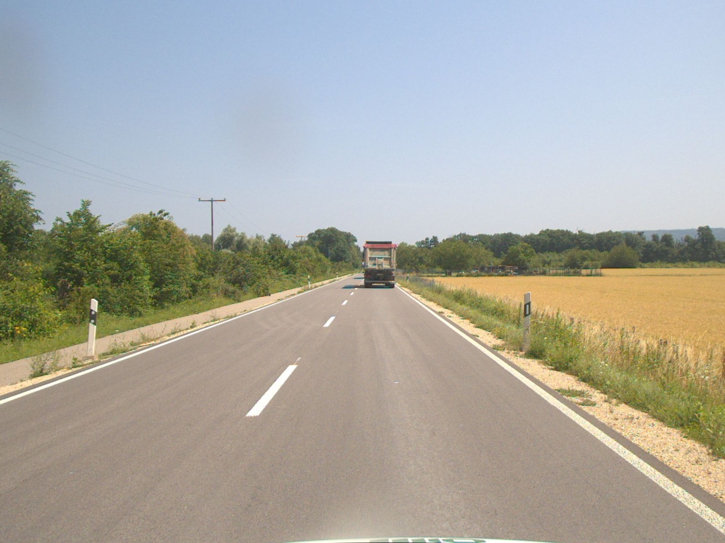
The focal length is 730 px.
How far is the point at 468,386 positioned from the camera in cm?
965

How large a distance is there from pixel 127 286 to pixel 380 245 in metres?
31.3

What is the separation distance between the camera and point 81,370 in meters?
12.5

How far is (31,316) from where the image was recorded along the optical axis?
19.2 meters

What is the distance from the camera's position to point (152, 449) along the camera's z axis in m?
6.46

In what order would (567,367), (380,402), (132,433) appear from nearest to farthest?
1. (132,433)
2. (380,402)
3. (567,367)

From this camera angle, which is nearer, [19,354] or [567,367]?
[567,367]

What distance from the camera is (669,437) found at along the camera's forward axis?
6964 mm

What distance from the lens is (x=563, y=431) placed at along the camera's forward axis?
699 centimetres

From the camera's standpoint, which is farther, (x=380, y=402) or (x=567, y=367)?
(x=567, y=367)

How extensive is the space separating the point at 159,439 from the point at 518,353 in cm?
861

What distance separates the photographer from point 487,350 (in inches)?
548

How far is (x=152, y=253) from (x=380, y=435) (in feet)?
87.3

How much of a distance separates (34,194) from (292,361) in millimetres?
19264

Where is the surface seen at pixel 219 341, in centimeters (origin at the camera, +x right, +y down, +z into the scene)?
(-322, 151, 1664)

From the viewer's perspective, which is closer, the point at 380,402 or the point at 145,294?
the point at 380,402

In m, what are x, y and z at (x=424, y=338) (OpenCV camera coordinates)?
(1.40, 1.44, 16.34)

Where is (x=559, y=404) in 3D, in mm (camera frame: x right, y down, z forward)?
(2257, 1456, 8327)

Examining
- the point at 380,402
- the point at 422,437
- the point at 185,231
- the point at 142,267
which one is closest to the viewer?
the point at 422,437

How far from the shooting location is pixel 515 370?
11200mm

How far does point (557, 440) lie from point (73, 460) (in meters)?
4.25

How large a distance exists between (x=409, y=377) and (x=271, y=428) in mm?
3697

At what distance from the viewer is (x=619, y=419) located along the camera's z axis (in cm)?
777
